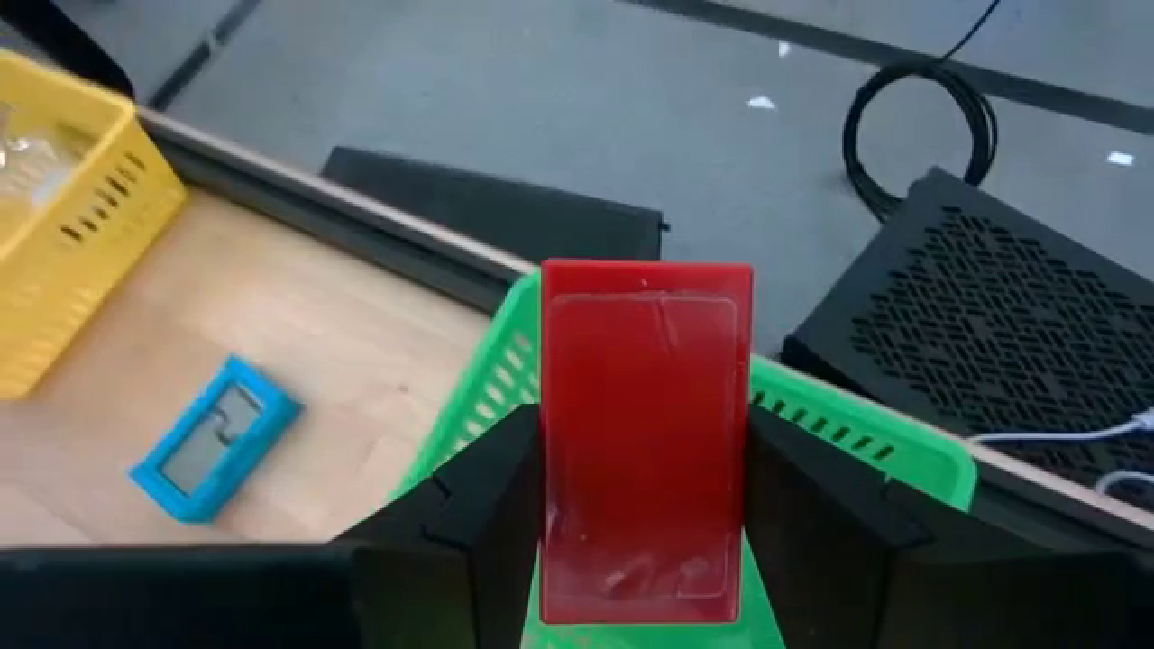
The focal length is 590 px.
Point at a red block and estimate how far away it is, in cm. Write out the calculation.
Pixel: (642, 318)
Edge pixels: (545, 441), (743, 441)
Span in pixels = 743 - 545 = 198 px
Physical span: about 3.2 cm
Distance from the camera = focal length * physical span / span in pixels = 590 * 3.2 / 198 = 9.5 cm
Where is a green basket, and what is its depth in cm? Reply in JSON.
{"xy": [875, 433], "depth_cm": 17.4}
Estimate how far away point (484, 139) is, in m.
1.173
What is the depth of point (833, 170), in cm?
104.3
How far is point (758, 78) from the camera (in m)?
1.144
